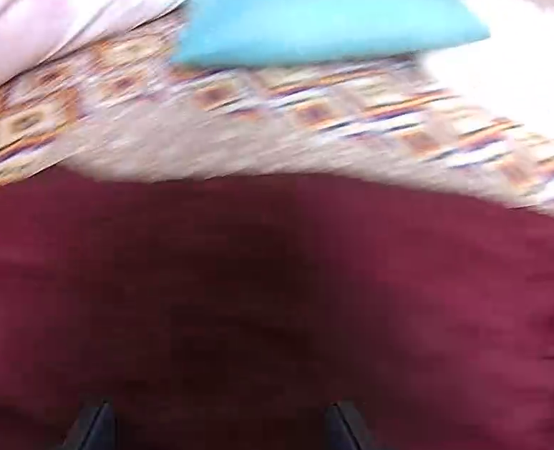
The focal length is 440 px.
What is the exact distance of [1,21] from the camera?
1.393ft

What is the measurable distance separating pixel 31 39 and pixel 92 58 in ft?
0.43

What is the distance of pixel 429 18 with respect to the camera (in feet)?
1.71

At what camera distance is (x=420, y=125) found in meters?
0.53

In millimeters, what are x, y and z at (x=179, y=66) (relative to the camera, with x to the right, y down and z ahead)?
(-131, -228, 589)

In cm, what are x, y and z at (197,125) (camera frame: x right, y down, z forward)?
(-8.0, -10.5, 44.7)

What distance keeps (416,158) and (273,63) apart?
224 millimetres

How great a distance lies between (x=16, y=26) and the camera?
0.45 metres

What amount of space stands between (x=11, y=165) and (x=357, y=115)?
0.39 meters

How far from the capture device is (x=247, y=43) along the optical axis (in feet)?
1.71

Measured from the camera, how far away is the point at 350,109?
53.0 cm

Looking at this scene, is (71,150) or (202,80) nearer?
(71,150)

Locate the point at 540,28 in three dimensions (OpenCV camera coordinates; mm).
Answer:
(406, -314, 539)

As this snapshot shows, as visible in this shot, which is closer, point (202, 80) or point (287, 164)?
point (287, 164)

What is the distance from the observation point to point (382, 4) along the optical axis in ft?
1.71

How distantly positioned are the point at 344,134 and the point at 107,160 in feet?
0.82

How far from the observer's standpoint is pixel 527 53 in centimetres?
53.0

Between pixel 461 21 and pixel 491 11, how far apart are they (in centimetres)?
8.7

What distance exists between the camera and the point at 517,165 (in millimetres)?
498

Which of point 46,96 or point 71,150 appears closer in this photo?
point 71,150

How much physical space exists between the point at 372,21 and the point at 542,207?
0.30 m
